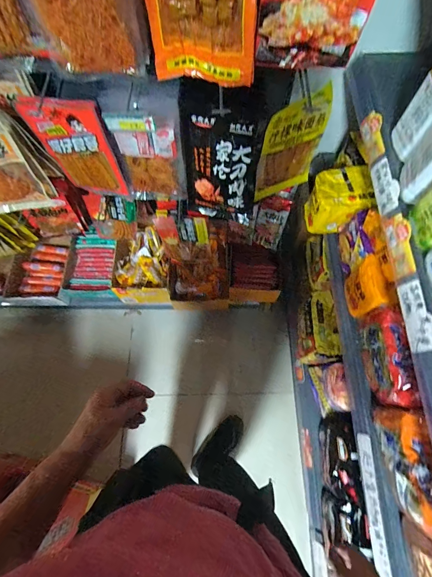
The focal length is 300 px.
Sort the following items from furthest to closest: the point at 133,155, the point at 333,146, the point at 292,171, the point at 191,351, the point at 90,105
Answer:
the point at 191,351 > the point at 333,146 > the point at 292,171 > the point at 133,155 > the point at 90,105

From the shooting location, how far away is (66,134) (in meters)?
0.65

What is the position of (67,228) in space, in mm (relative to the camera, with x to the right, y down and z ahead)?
(-566, -227, 1142)

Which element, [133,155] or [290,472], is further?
[290,472]

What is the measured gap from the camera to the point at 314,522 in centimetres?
102.9

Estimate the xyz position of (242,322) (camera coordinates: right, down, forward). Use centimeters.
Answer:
(12.6, 16.1, 142.3)

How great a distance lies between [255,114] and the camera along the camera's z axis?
2.564ft

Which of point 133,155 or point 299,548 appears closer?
point 133,155

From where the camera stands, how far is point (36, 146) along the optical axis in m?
0.71

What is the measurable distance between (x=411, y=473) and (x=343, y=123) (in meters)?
1.03

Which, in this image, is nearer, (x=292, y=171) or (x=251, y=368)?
(x=292, y=171)

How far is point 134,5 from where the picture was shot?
423 millimetres

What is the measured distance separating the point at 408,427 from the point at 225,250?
894 mm

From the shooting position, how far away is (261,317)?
1414 millimetres

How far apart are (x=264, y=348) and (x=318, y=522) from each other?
64.8 cm

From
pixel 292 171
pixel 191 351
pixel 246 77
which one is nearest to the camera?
pixel 246 77

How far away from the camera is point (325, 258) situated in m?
1.01

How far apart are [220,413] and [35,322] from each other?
3.318 feet

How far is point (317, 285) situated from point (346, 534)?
2.495 feet

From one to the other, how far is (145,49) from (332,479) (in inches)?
46.33

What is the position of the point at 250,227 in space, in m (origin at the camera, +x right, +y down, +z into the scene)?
(0.140, -0.244, 1.207)

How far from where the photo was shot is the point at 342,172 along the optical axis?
84.7cm

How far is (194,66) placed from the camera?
0.51 metres
